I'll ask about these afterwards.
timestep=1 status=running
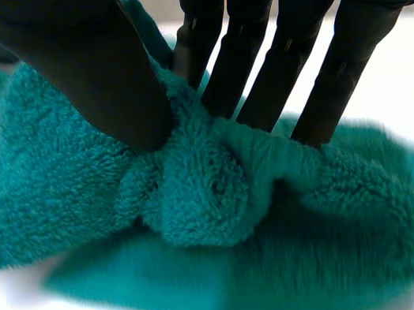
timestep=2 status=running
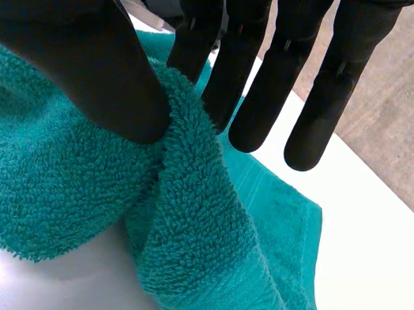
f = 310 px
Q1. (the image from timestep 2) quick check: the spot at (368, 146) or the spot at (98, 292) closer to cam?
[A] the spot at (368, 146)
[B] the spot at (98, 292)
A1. B

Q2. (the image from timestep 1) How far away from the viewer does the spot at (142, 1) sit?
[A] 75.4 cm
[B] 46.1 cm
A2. A

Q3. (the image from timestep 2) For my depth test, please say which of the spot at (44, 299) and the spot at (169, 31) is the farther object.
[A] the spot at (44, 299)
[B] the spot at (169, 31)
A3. B

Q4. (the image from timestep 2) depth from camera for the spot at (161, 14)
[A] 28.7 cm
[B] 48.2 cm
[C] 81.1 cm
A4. B

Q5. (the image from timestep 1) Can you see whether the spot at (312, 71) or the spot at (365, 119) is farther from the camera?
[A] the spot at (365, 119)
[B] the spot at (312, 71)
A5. B

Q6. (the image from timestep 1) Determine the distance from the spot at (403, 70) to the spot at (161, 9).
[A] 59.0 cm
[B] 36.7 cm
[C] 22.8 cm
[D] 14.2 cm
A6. A

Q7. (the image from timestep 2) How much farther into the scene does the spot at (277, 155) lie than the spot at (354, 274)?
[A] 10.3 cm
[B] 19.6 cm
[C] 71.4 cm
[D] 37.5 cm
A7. A

